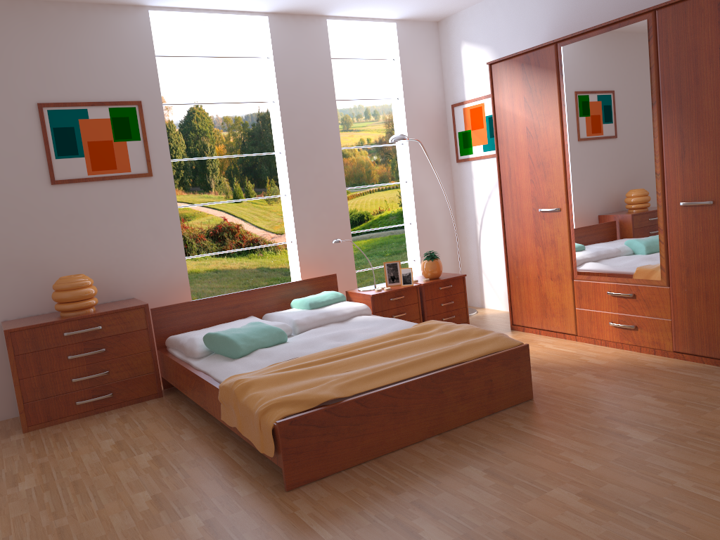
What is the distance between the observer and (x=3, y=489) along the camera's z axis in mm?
2880

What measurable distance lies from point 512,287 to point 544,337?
46 cm

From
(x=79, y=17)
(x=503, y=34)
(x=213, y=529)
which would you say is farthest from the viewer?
(x=503, y=34)

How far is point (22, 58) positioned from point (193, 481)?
9.49 feet

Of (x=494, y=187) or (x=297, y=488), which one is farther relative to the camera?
(x=494, y=187)

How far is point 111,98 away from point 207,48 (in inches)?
106

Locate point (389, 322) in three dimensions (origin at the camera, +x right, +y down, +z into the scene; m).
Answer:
(0.19, 0.34, 4.05)

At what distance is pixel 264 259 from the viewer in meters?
7.01

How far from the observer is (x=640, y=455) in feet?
8.20

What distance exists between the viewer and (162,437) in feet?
10.9

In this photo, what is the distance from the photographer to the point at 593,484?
2.32 metres

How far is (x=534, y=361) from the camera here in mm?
3899

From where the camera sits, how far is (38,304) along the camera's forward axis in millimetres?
4018

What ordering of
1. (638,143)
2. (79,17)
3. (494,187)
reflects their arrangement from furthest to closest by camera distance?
(494,187) → (79,17) → (638,143)

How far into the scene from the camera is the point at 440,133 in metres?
5.66

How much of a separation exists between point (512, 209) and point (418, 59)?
180 cm

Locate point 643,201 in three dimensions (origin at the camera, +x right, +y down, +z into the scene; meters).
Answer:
(1.66, -0.40, 3.65)

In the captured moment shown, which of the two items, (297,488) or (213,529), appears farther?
(297,488)

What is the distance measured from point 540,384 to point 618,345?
82 centimetres

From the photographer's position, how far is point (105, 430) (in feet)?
11.6

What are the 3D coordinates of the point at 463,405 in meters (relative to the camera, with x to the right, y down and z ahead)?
(0.50, 0.65, 3.01)

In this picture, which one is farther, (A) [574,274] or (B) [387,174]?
(B) [387,174]

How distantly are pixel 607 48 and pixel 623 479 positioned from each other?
2.54m
